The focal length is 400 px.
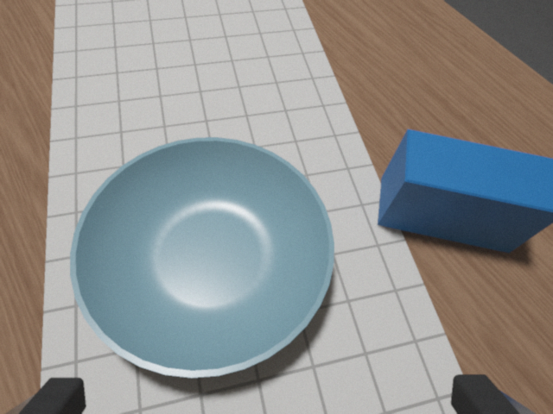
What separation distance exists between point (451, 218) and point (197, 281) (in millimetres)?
163

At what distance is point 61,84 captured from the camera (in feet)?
1.052

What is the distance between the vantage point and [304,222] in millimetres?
252

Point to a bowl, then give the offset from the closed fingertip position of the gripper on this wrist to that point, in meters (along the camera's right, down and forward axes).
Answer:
(201, 257), offset (-0.045, -0.023, 0.133)

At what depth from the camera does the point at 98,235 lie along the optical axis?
0.235 meters

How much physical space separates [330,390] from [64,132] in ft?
0.841

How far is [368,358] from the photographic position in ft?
0.765

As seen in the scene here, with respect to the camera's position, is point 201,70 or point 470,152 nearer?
point 470,152

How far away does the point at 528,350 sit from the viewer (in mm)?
244

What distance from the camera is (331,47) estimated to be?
369 mm

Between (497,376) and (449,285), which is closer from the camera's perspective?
(497,376)

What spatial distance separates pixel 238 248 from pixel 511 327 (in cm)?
17.8

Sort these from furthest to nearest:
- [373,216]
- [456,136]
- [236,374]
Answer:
1. [456,136]
2. [373,216]
3. [236,374]

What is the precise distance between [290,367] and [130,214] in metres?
0.135

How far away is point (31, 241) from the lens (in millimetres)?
255

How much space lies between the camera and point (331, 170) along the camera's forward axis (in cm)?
29.8

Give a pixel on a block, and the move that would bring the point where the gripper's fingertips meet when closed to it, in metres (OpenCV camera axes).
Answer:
[466,191], offset (0.110, -0.064, 0.108)

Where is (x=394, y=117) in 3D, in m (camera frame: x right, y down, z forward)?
(0.097, -0.074, 0.331)

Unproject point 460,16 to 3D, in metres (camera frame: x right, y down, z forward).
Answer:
(0.187, -0.193, 0.406)
